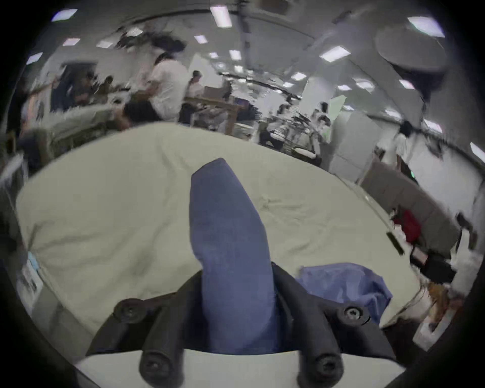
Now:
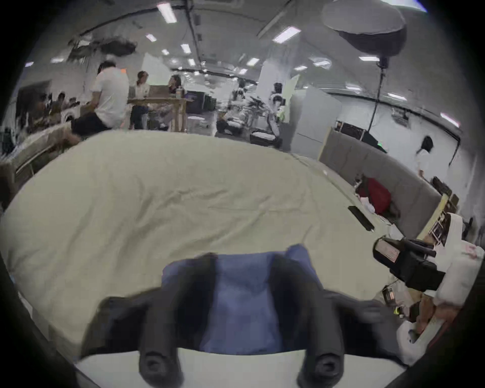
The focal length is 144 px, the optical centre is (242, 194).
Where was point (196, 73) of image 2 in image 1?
[241, 80]
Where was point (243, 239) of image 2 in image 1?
[324, 247]
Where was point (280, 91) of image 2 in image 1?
[325, 110]
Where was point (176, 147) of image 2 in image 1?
[243, 153]
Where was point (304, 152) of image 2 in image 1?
[341, 174]
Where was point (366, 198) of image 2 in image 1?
[399, 227]
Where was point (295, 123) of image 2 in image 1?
[337, 145]
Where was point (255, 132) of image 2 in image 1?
[297, 148]
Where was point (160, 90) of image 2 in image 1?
[211, 91]
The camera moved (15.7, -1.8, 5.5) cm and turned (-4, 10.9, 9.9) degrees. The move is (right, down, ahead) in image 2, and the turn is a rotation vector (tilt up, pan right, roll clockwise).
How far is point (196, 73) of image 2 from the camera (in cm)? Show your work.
Same point in image 1: (241, 80)
Lens distortion: too large to triangulate
Depth by eye ~ 550.7 cm
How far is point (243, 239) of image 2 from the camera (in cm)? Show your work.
Same point in image 1: (324, 247)
Lens distortion: too large to triangulate
Depth by eye ~ 29.2 cm
